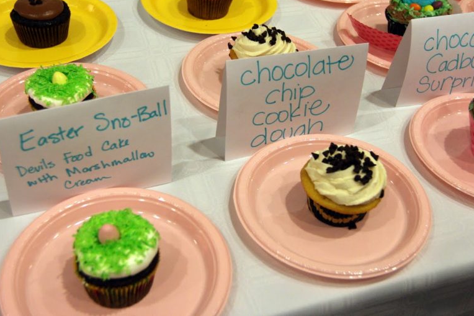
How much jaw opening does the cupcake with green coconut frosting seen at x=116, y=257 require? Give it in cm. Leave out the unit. 7.4
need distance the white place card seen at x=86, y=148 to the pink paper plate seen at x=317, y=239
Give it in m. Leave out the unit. 0.215
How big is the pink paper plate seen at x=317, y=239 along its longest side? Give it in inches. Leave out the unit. 6.9
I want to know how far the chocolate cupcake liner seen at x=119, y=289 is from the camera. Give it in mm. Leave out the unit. 666
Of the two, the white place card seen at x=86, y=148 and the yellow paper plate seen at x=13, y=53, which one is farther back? yellow paper plate
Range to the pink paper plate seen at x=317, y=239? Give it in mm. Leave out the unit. 752
